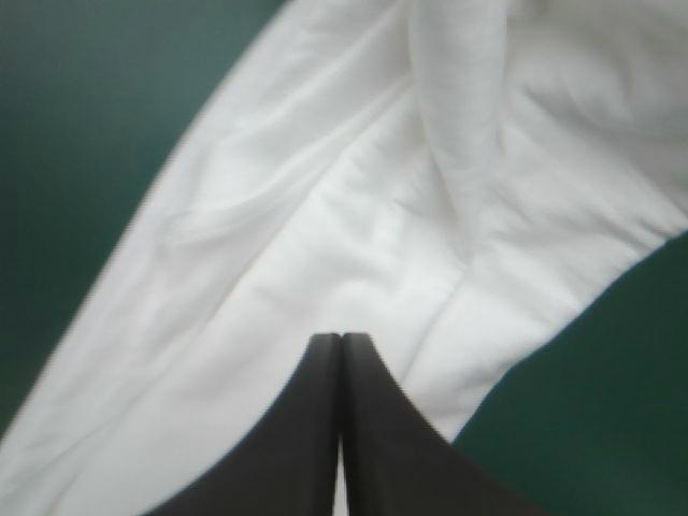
Not the pixel distance, the real one: how far is the point located at (x=85, y=129) from pixel (x=425, y=229) (centimeters)?
Answer:
Pixel (x=425, y=229) lies at a distance from the point located at (x=85, y=129) of about 11.9 cm.
Please identify which of pixel (x=520, y=373) and pixel (x=470, y=26) is nearest the camera.
Answer:
Between pixel (x=470, y=26) and pixel (x=520, y=373), the nearer to the camera turns out to be pixel (x=470, y=26).
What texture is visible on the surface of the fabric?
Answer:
Soft folds and wrinkles
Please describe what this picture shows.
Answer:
A creased white cloth lies across a dark green surface, with a dark, pointed part of the gripper visible at the bottom edge.
What's the camera-distance offset of pixel (x=71, y=240) beyond pixel (x=311, y=464) (centimeters)?
Answer:
The extra depth of pixel (x=71, y=240) over pixel (x=311, y=464) is 10.7 cm.
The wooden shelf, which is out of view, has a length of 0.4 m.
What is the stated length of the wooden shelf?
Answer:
0.4 m
In this picture, how far from the camera is the point located at (x=85, y=129) (centimeters)?
Answer:
The camera sees the point located at (x=85, y=129) at a depth of 16.8 cm.
